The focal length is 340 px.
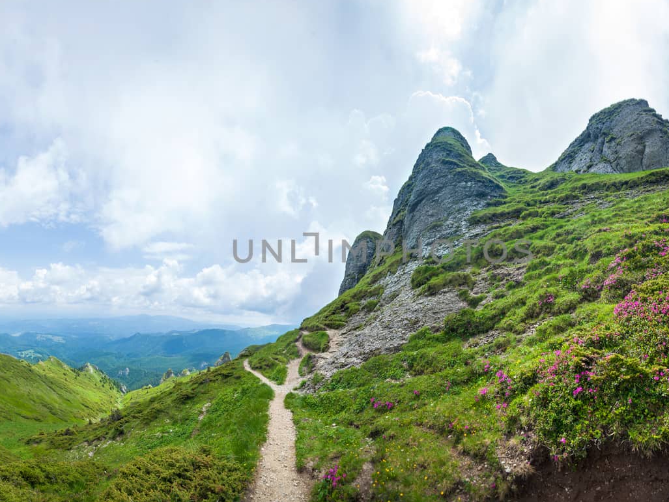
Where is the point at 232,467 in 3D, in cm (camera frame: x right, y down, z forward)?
(-487, 1109, 1843)

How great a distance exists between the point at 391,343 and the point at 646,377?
77.0ft

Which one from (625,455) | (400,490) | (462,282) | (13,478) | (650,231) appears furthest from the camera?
(462,282)

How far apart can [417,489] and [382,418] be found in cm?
745

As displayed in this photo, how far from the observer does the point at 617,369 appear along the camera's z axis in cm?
1224

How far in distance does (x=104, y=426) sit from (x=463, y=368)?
4039 cm

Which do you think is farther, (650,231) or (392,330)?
(392,330)

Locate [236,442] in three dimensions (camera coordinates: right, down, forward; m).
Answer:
(-5.60, 11.86, 22.19)

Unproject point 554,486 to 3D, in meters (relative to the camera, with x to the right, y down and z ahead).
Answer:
(8.08, 8.56, 11.33)

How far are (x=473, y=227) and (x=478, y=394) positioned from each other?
5450cm

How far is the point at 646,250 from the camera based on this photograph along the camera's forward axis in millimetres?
21120

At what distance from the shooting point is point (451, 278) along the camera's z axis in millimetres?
41741

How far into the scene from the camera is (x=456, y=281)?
4078 centimetres

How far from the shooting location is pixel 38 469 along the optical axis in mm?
19750

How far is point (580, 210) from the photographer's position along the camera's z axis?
159 feet

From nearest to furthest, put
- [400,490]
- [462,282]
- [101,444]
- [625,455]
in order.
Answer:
1. [625,455]
2. [400,490]
3. [101,444]
4. [462,282]

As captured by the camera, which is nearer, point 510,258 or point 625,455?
point 625,455

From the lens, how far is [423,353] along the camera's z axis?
90.6 feet

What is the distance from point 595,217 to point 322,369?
39.1 m

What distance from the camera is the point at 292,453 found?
2112 cm

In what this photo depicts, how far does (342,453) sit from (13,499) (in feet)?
46.0

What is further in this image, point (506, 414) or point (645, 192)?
point (645, 192)

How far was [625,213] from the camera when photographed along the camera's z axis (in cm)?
3658
